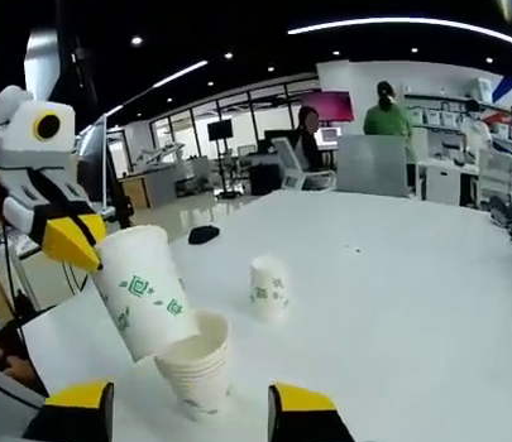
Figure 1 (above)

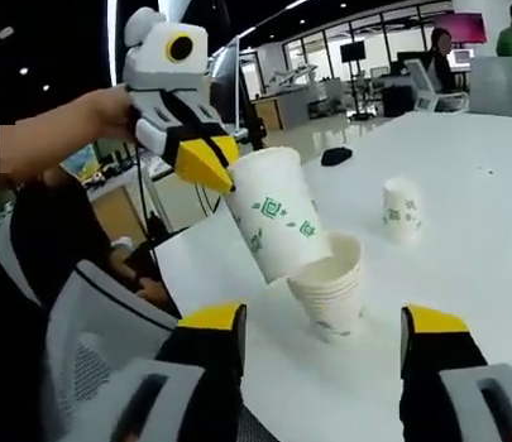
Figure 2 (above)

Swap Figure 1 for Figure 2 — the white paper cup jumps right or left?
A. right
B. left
A. right
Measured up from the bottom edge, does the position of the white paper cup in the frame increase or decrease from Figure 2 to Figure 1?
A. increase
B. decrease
B. decrease
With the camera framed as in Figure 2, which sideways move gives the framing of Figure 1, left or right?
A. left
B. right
B. right
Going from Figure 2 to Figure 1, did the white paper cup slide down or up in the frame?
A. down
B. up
A. down
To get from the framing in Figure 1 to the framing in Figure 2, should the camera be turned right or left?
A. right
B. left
B. left
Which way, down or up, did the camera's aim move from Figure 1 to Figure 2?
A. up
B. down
B. down
